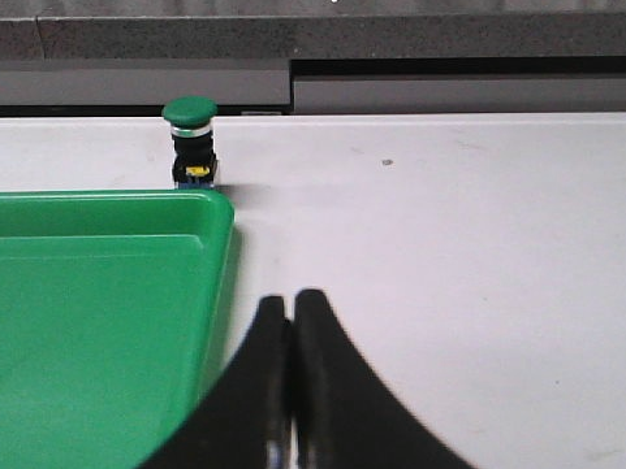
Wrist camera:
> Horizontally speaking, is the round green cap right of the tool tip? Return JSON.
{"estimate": false}
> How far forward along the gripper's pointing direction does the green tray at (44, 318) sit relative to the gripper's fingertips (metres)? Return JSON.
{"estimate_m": 0.221}
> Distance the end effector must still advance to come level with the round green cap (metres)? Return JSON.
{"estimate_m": 0.326}
